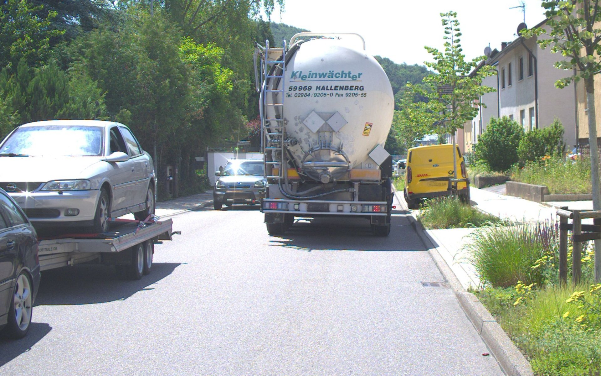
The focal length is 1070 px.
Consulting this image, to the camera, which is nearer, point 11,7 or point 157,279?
point 157,279

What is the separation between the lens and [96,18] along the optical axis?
142 feet

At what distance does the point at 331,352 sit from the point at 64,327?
8.68ft

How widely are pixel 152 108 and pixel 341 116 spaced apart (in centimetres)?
1700

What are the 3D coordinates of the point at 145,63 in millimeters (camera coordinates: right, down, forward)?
(-5033, -3926, 35215)

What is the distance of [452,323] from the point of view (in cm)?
1034

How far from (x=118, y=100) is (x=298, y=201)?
1717 centimetres

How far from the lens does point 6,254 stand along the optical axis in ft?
27.5

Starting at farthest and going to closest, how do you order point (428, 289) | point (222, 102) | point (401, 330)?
point (222, 102) → point (428, 289) → point (401, 330)

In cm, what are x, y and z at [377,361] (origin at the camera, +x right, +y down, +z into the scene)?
(61, 138, 839)

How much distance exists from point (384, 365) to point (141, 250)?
5773 mm

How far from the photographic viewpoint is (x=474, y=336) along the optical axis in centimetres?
971

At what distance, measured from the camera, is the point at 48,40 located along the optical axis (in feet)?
120

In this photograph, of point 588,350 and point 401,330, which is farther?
point 401,330

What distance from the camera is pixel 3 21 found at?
3616 cm

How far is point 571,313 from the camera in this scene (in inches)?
334

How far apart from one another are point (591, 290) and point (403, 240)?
39.5 feet

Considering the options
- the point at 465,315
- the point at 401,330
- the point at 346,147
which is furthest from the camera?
the point at 346,147

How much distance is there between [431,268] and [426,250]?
3.04 meters

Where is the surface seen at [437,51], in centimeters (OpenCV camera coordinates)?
(326, -308, 2508)

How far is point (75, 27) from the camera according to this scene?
1498 inches

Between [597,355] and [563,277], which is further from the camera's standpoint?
[563,277]

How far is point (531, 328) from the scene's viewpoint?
333 inches
